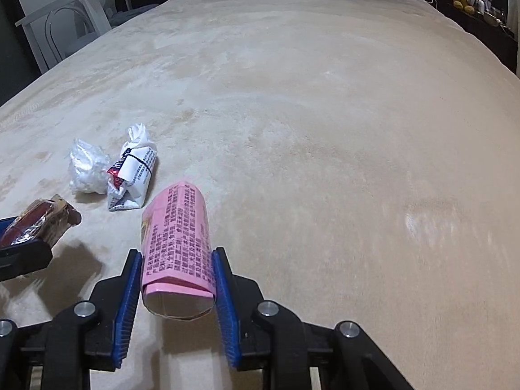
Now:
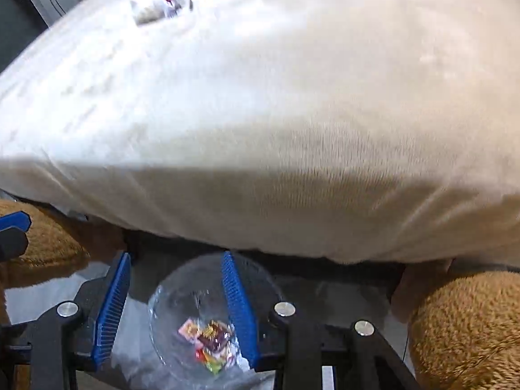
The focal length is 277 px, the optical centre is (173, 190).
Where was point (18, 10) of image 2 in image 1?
[11, 38]
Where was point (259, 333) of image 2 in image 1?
on the gripper
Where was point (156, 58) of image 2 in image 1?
hidden
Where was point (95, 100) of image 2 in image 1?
hidden
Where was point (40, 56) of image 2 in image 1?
out of view
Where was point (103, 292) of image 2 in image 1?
on the gripper
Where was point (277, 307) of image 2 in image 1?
on the gripper
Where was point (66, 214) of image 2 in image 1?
hidden
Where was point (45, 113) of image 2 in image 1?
out of view
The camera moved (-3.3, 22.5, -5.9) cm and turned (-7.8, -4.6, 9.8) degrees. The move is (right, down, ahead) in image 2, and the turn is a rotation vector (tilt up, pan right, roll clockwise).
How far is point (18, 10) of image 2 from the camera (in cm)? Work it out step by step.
Same point in image 1: (11, 38)
Lens distortion: too large to triangulate
Depth ≈ 121.4 cm
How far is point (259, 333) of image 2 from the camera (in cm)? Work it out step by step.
Same point in image 1: it moves with the camera, so can't triangulate
Depth ≈ 6.9 cm
